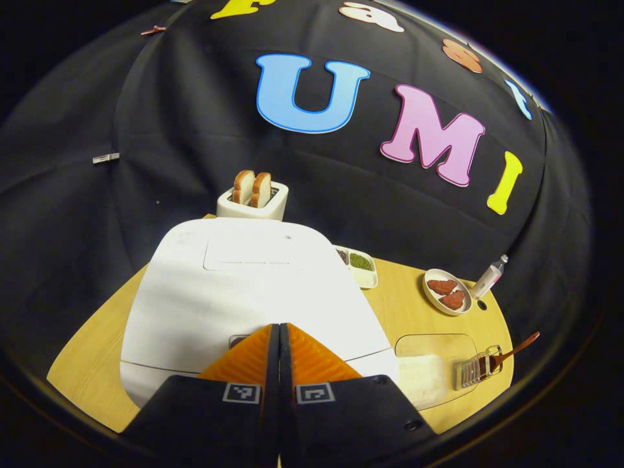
At which pixel can you see a rice cooker, and how far away, in m? Not visible? Then just say "not visible". Answer: x=249, y=285, 0.198 metres
